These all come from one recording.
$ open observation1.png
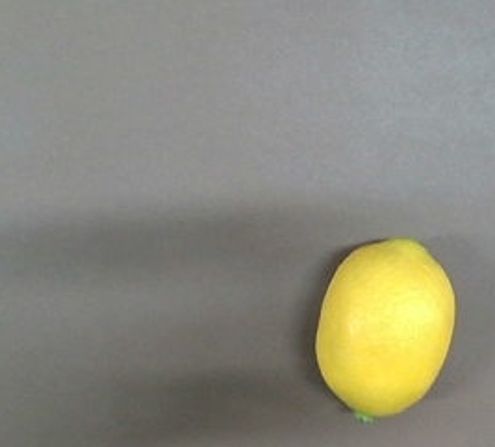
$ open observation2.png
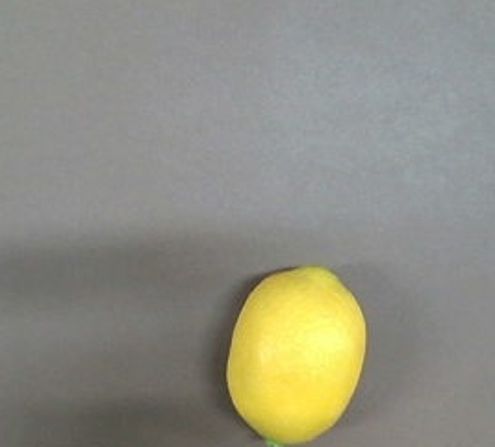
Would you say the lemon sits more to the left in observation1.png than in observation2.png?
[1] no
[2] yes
[1] no

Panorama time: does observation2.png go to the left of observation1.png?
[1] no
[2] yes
[1] no

